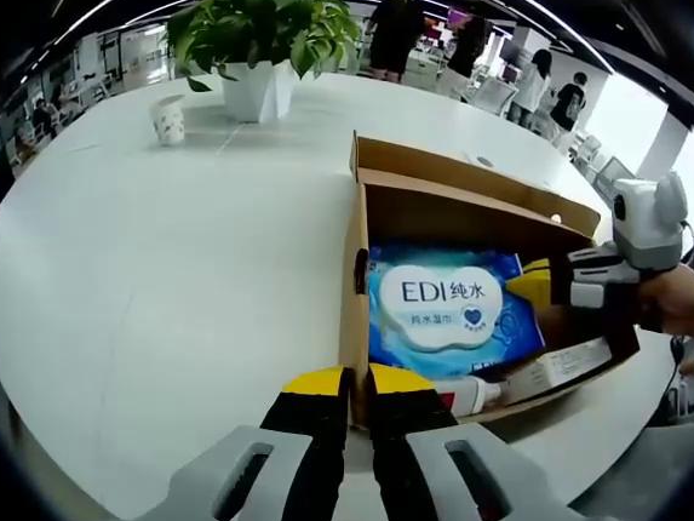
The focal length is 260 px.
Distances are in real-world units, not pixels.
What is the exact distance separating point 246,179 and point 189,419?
0.28 metres

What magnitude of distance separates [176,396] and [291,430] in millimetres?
154

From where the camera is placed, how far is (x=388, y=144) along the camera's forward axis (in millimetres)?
298

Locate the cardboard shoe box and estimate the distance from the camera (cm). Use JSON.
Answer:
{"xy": [471, 225], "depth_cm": 19.8}

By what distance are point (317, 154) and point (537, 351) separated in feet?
1.26

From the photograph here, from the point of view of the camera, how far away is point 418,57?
82.19 inches

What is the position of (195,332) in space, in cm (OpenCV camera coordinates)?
(-12.8, 6.1, 18.2)

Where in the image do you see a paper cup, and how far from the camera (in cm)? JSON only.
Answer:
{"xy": [172, 118], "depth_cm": 31.6}

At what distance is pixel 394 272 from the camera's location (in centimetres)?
20.9

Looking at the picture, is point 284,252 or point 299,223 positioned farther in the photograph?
point 299,223

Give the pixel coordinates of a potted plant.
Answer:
[258,32]

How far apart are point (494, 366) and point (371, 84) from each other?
913 millimetres

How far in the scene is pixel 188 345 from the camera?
174 mm

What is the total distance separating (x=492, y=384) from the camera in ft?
0.50

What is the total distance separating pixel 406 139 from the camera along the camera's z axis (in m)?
0.45

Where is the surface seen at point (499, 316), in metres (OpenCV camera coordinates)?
(0.136, 0.052, 0.195)

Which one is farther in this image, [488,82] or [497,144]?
[488,82]

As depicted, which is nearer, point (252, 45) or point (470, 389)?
point (470, 389)

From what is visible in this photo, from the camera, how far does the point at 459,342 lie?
0.584 ft

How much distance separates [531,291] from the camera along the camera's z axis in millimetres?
191

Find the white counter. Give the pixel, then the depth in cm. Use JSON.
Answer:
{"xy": [181, 268], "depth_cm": 21.6}
